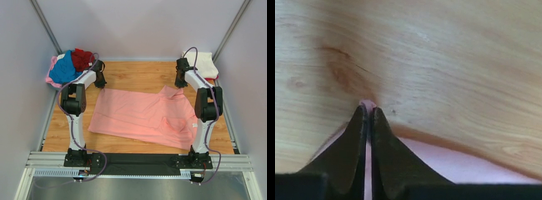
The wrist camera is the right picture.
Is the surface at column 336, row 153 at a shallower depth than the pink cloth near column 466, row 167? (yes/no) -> Yes
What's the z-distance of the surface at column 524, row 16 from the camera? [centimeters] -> Roughly 14.5 centimeters.
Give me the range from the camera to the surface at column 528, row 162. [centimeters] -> 18.8 centimeters or so.
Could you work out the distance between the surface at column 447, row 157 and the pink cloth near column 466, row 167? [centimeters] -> Around 1.3 centimeters, point to point.
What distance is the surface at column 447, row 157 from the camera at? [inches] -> That's 6.9 inches.
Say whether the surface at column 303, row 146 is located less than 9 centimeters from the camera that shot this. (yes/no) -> No
